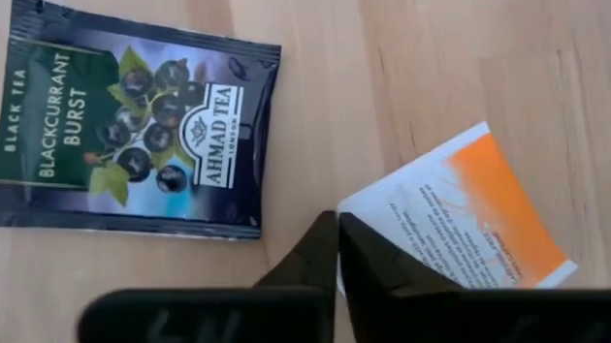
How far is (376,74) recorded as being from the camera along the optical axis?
10.0 centimetres

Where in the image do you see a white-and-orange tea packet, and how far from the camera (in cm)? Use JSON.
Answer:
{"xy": [462, 225], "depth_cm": 10.6}

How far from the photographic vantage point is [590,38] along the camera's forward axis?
115 mm

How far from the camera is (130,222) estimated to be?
0.086m

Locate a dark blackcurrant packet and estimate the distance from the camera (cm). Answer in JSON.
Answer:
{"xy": [132, 128], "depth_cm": 8.5}

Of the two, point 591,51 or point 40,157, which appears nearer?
point 40,157

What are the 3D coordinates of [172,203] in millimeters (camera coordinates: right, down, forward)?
(-37, 9, 87)

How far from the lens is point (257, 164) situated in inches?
3.63

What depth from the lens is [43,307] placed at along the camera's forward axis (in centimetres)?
8.4

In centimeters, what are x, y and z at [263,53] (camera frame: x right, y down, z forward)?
(-1.2, -3.4, 9.2)

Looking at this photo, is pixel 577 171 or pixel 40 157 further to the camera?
pixel 577 171

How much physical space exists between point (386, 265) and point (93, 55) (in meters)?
0.090

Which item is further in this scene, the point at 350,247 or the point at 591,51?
the point at 591,51

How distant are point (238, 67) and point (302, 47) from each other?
0.020 metres

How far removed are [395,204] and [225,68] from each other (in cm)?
6.6

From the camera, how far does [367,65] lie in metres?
0.099

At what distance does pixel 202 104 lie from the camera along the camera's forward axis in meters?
0.088

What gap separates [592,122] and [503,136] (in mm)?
40

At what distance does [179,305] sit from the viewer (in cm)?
3.5
